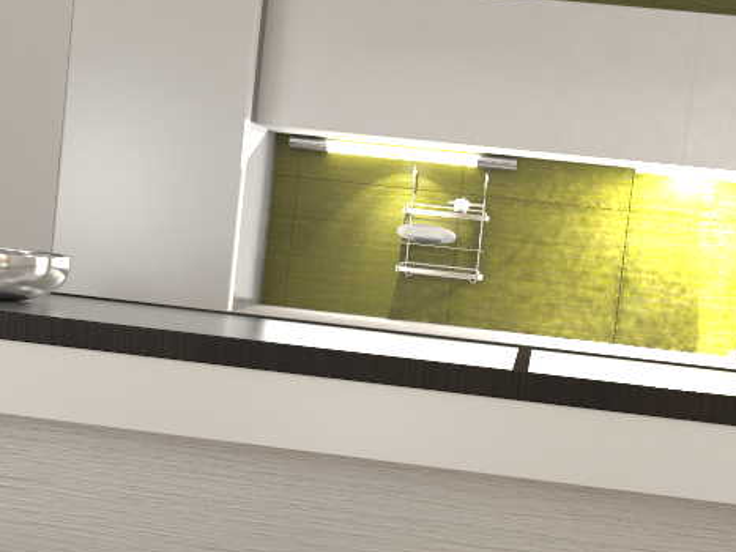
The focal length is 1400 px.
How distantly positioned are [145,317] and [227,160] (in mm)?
1145

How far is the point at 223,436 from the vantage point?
2629 millimetres

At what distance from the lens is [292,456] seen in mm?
2822

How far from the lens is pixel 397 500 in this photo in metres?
2.80

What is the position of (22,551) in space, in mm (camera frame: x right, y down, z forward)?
(-717, 572, 2899)

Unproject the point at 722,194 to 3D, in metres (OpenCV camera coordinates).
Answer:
(1.09, -0.25, 4.27)

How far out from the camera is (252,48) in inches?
157

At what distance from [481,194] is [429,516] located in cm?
176

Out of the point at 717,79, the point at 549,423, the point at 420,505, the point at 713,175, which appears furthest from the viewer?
the point at 713,175

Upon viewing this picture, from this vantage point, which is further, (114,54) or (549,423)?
(114,54)

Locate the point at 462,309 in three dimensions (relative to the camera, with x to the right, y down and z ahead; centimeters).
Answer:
(30, 11, 438)

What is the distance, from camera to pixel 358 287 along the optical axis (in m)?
4.43

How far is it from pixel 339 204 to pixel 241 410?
6.14ft

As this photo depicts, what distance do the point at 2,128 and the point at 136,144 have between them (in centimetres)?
40

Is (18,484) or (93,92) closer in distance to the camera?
(18,484)

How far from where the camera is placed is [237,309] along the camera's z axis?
4094 mm

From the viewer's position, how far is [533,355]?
300 centimetres

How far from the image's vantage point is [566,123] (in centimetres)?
400

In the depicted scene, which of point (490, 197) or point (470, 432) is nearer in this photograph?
point (470, 432)

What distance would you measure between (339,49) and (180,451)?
1.62 metres

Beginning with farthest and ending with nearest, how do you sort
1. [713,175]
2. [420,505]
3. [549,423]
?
[713,175], [420,505], [549,423]

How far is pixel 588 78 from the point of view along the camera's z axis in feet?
13.1

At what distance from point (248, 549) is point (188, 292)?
1.31 metres
